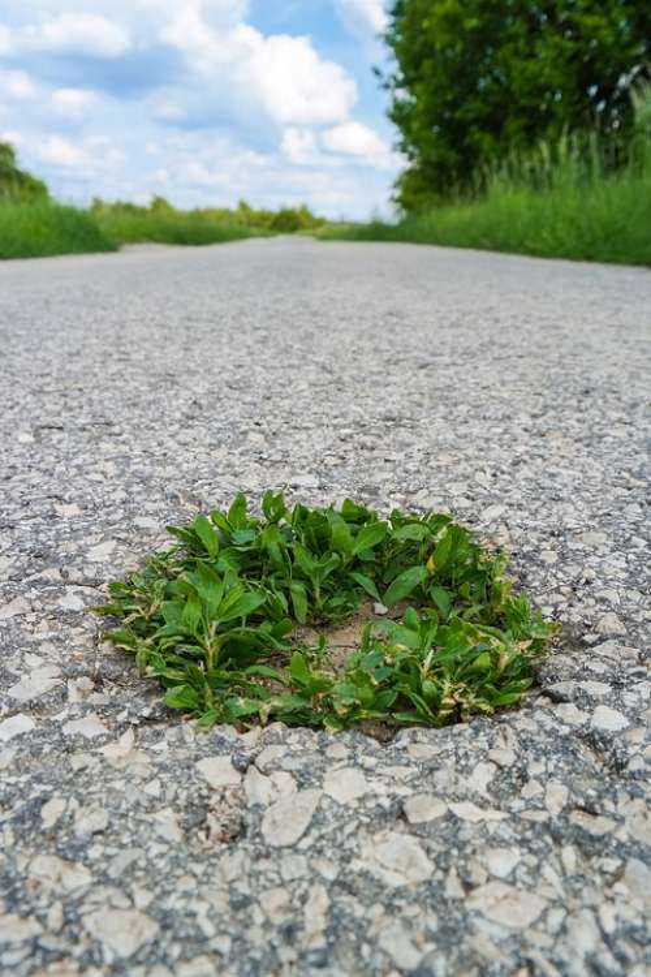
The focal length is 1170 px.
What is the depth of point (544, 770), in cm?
44.3
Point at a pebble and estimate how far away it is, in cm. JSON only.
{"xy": [289, 818], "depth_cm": 42.3}
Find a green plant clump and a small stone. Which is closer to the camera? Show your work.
Green plant clump: pixel (322, 581), depth ~ 55.8 cm
Small stone: pixel (507, 904), depth ~ 39.0 cm
Depths: 39.0 < 55.8
Answer: small stone
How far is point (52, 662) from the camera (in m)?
0.505
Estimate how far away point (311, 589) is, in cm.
55.6
